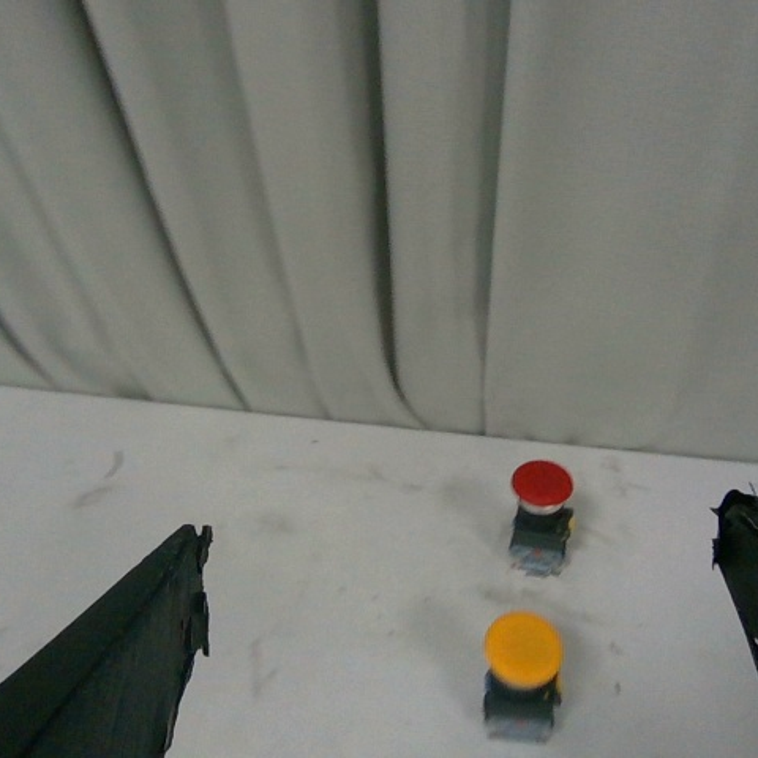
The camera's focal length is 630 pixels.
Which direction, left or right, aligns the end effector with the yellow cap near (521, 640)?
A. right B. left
A.
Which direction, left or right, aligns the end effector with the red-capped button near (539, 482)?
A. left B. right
B.
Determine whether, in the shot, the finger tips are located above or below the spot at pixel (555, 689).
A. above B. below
A.
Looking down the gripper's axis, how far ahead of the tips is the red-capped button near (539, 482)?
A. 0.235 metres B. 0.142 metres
A.
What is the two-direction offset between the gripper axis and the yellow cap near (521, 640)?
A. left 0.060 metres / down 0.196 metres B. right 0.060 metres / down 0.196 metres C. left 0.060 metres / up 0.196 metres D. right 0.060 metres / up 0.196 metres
B.
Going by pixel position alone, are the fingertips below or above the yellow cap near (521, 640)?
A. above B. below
A.
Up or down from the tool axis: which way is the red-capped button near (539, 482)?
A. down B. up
A.
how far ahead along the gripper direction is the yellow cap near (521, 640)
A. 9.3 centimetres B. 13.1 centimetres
B.
